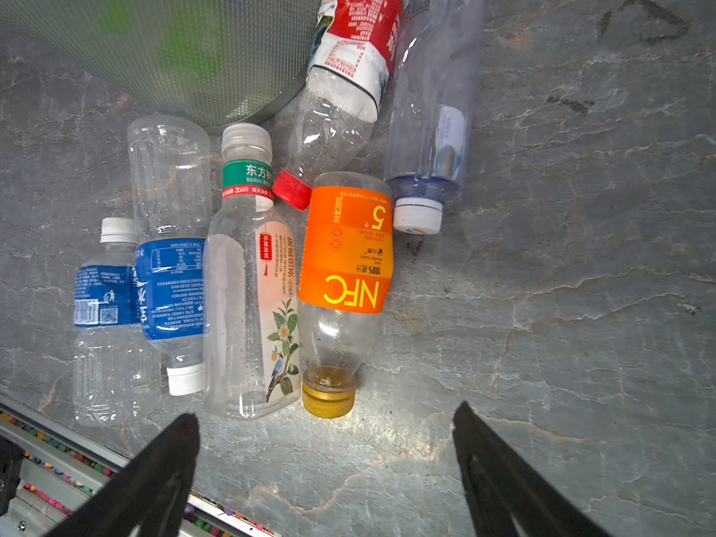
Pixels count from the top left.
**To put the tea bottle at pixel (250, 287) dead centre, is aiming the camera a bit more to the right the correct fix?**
No

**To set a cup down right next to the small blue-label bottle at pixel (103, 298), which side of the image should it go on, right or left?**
Left

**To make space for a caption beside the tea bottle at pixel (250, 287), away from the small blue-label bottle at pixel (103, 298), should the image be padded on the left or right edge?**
Right

